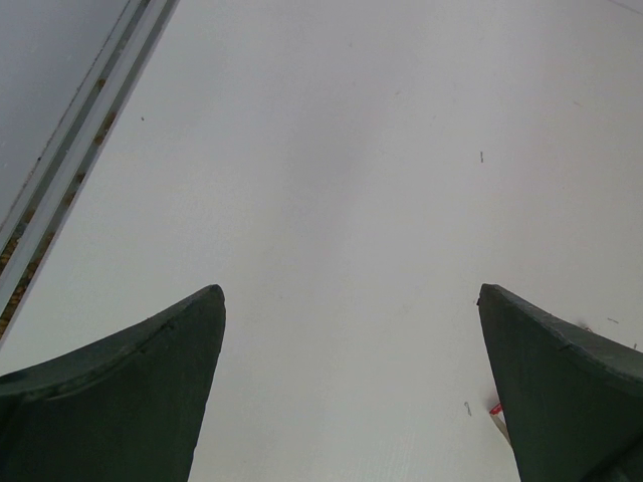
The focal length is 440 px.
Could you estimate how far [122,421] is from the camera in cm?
8.7

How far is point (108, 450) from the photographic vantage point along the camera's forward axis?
0.269 feet

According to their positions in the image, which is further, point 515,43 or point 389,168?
point 515,43

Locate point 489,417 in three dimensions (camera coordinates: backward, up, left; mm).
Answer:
(-379, -160, -153)

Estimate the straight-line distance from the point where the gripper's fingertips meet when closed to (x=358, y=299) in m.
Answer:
0.247

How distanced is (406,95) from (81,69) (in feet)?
1.044

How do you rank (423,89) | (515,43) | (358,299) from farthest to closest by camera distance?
(515,43) > (423,89) > (358,299)

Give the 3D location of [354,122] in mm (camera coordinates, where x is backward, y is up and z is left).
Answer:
(-439, 121, -34)

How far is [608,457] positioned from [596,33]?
615mm

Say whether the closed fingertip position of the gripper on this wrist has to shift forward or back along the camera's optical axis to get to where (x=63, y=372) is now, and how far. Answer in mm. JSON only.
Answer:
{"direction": "back", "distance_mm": 69}

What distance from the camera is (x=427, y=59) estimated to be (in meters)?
0.471

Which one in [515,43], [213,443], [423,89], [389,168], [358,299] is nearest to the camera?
[213,443]

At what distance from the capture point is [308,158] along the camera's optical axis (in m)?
0.423

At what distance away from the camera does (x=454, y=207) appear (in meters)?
0.429

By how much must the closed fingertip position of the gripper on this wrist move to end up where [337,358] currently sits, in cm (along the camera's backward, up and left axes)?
(-22.8, -8.4, -0.3)

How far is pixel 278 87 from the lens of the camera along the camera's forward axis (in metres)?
0.438

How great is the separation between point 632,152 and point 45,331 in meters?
0.618

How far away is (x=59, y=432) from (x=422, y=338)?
35.2cm

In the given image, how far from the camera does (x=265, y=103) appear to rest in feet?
1.418

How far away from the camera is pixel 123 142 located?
40.4 centimetres

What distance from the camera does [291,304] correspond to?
1.262 ft

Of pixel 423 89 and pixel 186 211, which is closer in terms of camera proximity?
pixel 186 211

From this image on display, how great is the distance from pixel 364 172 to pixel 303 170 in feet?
0.194

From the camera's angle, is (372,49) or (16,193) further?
(372,49)

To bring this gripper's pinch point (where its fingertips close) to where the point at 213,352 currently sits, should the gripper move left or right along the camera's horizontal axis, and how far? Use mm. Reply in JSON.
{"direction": "left", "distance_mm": 45}

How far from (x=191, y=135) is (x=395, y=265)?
0.741 feet

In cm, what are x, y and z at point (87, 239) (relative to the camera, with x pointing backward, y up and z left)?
(-37.9, 0.1, 19.4)
